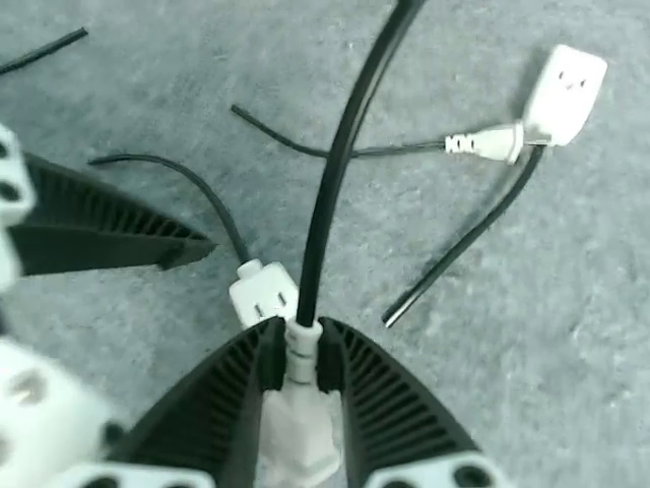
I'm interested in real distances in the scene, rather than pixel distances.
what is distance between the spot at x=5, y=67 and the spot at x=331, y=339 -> Straight line: 29.4 cm.
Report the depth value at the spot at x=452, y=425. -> It's about 8.5 cm away.
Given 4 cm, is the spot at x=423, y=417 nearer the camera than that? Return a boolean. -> false
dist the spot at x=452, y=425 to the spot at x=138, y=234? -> I get 8.9 cm.
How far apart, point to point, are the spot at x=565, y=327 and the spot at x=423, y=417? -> roughly 16.5 cm
